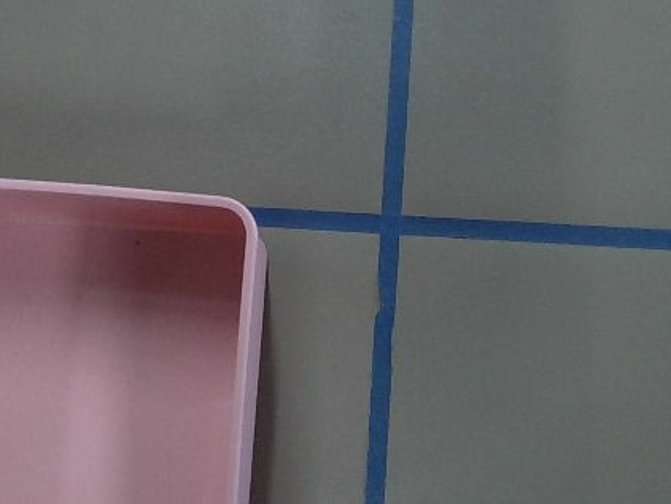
### How far is the point at (436, 50) from me, looking through this camera, in inches?
15.1 in.

### Can you tell how far the point at (18, 231) is from the camera, in inches?
15.1 in.

### distance camera the point at (113, 391)
(in inches)
15.0 in.

### Let me know the depth of the point at (96, 385). (in inches)
15.0 in.

### Give me the range from the camera to the point at (282, 155). (in inches)
15.1 in.

### Estimate the camera's range to the point at (131, 477). (in inches)
15.0 in.

### Looking at this photo, what's the depth of the point at (441, 231), in inches?
15.0 in.

